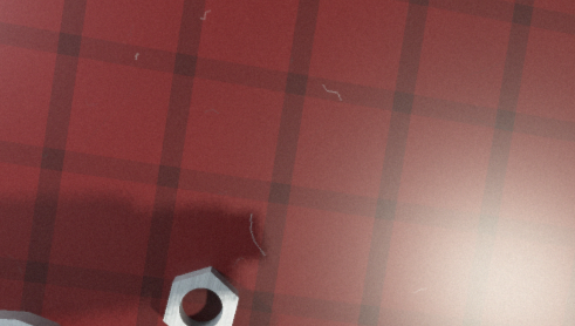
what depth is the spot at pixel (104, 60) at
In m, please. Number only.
0.262

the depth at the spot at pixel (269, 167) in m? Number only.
0.267

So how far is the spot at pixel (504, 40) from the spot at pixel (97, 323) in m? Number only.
0.201

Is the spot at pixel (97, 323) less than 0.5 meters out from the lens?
Yes

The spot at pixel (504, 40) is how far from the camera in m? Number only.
0.275

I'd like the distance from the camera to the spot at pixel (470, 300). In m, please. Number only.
0.274

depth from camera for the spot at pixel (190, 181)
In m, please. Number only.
0.265

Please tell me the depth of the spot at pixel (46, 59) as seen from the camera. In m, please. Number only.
0.260

